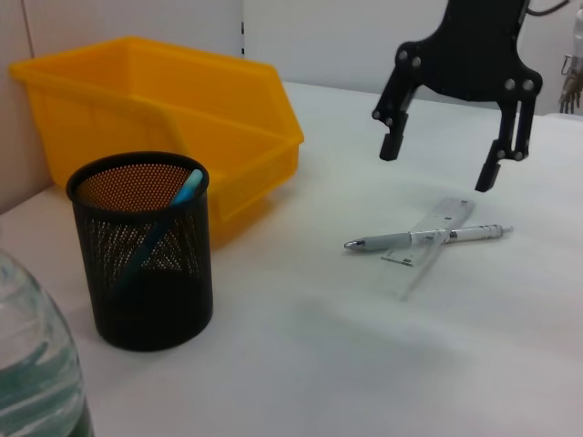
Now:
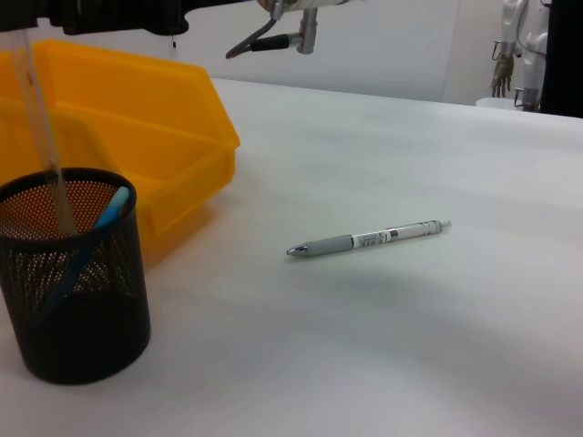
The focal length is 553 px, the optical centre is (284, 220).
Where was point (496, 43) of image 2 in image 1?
[567, 57]
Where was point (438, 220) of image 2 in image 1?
[500, 225]
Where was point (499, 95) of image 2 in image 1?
[567, 111]
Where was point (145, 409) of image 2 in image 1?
[206, 379]
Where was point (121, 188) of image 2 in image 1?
[195, 170]
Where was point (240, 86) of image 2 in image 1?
[304, 89]
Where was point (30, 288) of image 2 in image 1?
[110, 257]
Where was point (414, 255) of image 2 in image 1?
[473, 256]
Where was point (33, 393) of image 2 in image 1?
[104, 357]
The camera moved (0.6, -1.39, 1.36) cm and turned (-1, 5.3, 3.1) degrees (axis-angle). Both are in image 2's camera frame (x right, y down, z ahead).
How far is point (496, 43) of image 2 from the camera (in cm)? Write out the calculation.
Match in image 1: (567, 57)
Lens distortion: small
Without the rotation = (567, 57) rotated by (1, -5.3, -3.1) degrees = (498, 40)
Disparity in y = 40 − 43 = -3 px, too small to triangulate
Depth by eye ≈ 219.7 cm
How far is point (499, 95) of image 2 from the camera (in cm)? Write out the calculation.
Match in image 1: (567, 111)
Lens distortion: small
Without the rotation = (567, 111) rotated by (1, -5.3, -3.1) degrees = (500, 92)
Disparity in y = 92 − 95 = -3 px, too small to triangulate
Depth by eye ≈ 227.4 cm
